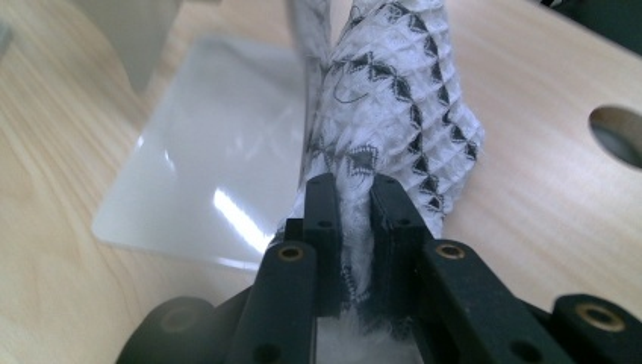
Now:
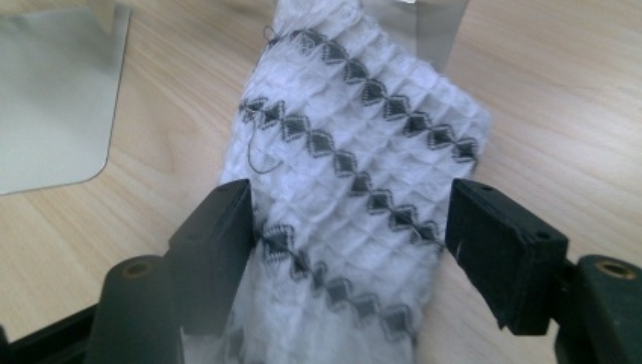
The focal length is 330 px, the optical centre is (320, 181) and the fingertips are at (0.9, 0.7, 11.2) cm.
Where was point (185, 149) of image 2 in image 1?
[9, 218]
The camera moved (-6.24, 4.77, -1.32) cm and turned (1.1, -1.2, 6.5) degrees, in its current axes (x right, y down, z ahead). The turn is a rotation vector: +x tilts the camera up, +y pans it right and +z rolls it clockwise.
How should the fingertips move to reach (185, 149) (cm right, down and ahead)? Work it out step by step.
Same point in image 1: (9, 218)
Lens distortion: small
Corrected for the turn = (9, 218) rotated by (-1.1, 1.2, -6.5) degrees = (27, 258)
Shift in x = 27 - 185 = -158 px
Pixels from centre = 27 - 320 = -293 px
Depth = (focal length × move right - pixels from centre × move ahead) / shift = (330 × (-6.24) - (-293) × (-1.32)) / (-158) = (-2059.2 - 386.76) / (-158) = -2445.96 / (-158) = 15.5 cm
Right of the camera = (x - centre x) × depth / focal length = (185 - 320) × 15.5 / 330 = -6.3 cm
Down from the camera = (y - centre y) × depth / focal length = (149 - 181) × 15.5 / 330 = -1.5 cm
From the fingertips = (right, down, depth) - fingertips = (-6.3, -1.5, 15.5) - (0.9, 0.7, 11.2) = (-7.2, -2.2, 4.3) cm
If I closed now, would that point be between the fingertips? no
